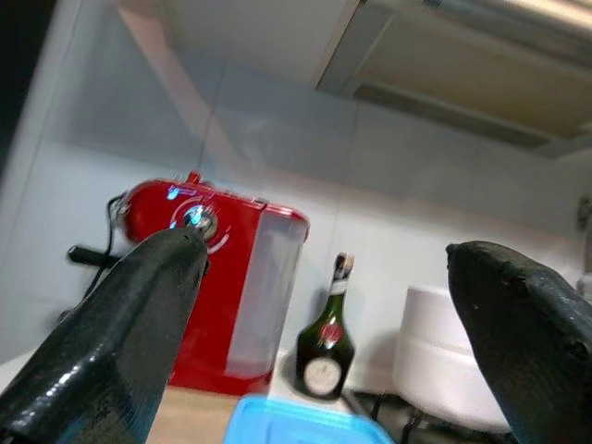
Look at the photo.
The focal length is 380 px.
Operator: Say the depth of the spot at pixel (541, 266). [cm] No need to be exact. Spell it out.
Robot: Seven centimetres
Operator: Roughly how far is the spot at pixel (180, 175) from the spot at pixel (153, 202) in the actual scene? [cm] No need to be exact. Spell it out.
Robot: Twenty-two centimetres
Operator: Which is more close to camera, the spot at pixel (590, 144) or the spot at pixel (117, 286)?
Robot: The spot at pixel (117, 286)
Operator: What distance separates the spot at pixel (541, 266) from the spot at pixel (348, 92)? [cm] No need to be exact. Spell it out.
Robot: Seventy-one centimetres
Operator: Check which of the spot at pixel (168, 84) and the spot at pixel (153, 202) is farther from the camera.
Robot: The spot at pixel (168, 84)
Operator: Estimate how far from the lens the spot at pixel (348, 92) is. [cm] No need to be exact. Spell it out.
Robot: Seventy-four centimetres
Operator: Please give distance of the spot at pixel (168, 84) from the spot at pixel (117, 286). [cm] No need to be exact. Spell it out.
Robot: Seventy centimetres
